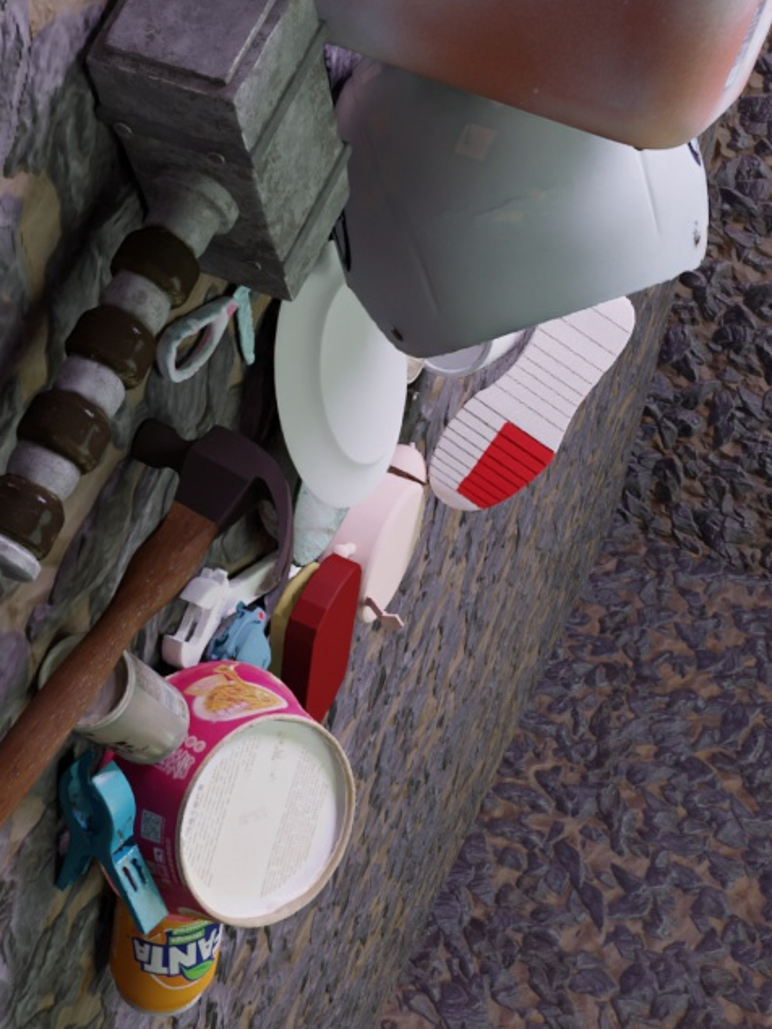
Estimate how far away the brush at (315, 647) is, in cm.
115.5
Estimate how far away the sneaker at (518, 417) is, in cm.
133.4
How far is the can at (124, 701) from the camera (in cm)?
86.7
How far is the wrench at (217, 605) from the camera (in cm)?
109.2
